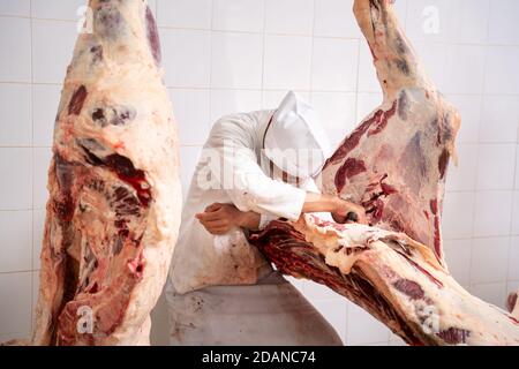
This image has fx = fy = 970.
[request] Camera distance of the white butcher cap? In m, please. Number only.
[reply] 3.26
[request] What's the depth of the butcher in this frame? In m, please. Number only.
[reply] 3.19
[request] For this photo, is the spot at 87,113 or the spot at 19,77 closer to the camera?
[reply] spot at 87,113
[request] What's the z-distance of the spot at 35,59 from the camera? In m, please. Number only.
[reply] 3.66
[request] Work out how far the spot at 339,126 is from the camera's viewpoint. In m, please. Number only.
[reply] 4.40
